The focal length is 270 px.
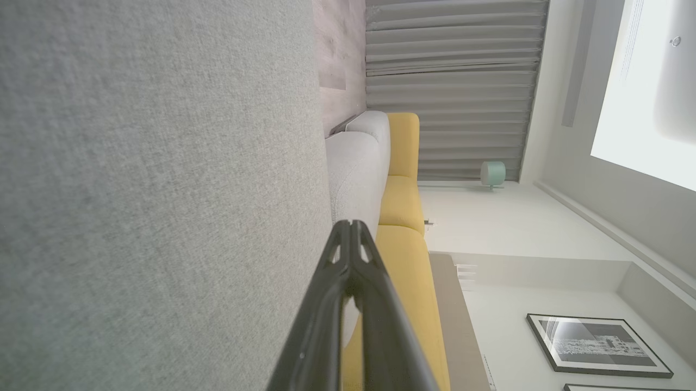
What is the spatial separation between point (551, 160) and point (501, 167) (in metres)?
0.790

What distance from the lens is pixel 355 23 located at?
2574mm

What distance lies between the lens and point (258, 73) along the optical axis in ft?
0.632

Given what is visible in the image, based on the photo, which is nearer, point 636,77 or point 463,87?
point 636,77

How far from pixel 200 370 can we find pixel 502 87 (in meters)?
3.934

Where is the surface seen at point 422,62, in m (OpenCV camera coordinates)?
(0.911, -1.780, 3.234)

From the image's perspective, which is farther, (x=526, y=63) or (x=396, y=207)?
(x=526, y=63)

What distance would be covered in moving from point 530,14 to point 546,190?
2021mm

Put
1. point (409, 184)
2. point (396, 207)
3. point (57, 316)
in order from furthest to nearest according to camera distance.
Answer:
point (409, 184) → point (396, 207) → point (57, 316)

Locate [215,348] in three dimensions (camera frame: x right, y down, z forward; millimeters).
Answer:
(-79, 84, 155)

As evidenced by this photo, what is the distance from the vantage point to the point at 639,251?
186.4cm

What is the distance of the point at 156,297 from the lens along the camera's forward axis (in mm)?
119

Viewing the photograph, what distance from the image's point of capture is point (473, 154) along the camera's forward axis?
139.00 inches

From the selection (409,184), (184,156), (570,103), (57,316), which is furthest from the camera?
(570,103)

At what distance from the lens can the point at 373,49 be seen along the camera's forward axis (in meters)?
3.272

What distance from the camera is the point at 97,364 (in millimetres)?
97

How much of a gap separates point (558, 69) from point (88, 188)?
4.140 metres

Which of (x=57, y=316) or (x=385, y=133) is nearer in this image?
(x=57, y=316)

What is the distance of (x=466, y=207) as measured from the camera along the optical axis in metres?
2.819

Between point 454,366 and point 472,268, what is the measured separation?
1.001 meters

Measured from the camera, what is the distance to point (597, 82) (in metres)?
2.491

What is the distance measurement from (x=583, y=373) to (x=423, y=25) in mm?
3535

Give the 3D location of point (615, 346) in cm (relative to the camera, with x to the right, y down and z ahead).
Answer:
(155.1, 80.9, 144.7)
